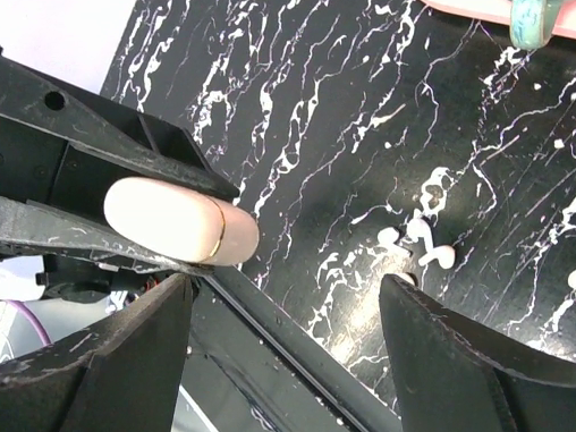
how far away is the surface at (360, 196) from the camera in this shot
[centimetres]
42.1 centimetres.

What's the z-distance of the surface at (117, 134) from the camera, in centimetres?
17.0 centimetres.

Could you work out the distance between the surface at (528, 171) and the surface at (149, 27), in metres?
0.537 metres.

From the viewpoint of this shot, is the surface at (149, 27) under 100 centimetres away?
Yes.

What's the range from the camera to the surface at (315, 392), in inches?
16.9 inches.

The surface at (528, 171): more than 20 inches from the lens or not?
No.

